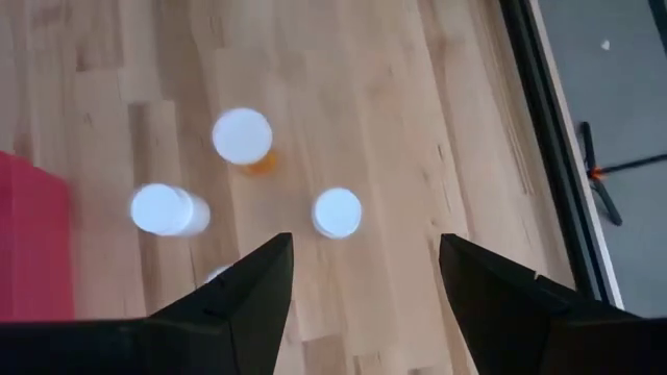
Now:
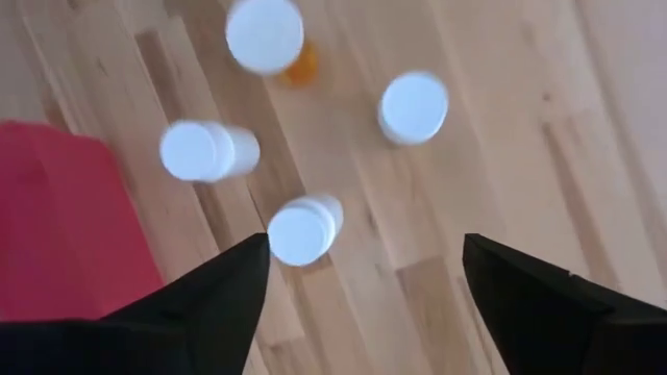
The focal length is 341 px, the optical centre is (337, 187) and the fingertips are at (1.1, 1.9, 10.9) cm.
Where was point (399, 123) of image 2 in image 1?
[325, 221]
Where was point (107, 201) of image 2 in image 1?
[52, 235]
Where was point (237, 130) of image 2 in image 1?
[196, 199]
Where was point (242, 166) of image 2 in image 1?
[192, 229]
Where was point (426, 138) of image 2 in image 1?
[344, 235]
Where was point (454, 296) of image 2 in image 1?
[347, 372]
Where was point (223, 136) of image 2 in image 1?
[187, 202]
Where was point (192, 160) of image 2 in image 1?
[156, 216]
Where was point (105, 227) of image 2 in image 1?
[42, 258]
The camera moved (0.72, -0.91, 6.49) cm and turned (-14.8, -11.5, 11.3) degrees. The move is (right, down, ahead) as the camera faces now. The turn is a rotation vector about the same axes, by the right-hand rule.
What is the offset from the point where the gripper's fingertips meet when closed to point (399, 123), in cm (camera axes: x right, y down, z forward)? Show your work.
Same point in image 1: (325, 221)
Lens distortion: small
Corrected for the turn = (325, 221) rotated by (14.8, 11.5, -11.3) degrees = (392, 127)
Parallax in x = 392 − 399 = -7 px, too small to triangulate
Estimated depth ≈ 18.5 cm
Right of the camera = (x − centre x) × depth ÷ focal length = (399 − 337) × 18.5 ÷ 341 = 3.4 cm
Down from the camera = (y − centre y) × depth ÷ focal length = (123 − 187) × 18.5 ÷ 341 = -3.5 cm
From the fingertips = (right, down, depth) − fingertips = (3.4, -3.5, 18.5) − (1.1, 1.9, 10.9) = (2.3, -5.4, 7.6) cm
Between the fingers? no
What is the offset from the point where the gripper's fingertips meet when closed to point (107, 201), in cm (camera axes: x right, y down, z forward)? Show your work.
Same point in image 1: (52, 235)
Lens distortion: small
Corrected for the turn = (52, 235) rotated by (14.8, 11.5, -11.3) degrees = (161, 187)
Parallax in x = 161 − 107 = 54 px
Pixels from centre = 161 − 337 = -176 px
Depth = (focal length × move right − pixels from centre × move ahead) ÷ parallax = (341 × 0.72 − (-176) × 6.49) ÷ 54 = (245.52 − (-1142.24)) ÷ 54 = 1387.76 ÷ 54 = 25.7 cm
Right of the camera ≈ -17.5 cm
Down from the camera ≈ 1.1 cm
From the fingertips = (right, down, depth) − fingertips = (-17.5, 1.1, 25.7) − (1.1, 1.9, 10.9) = (-18.6, -0.8, 14.8) cm
Between the fingers? no
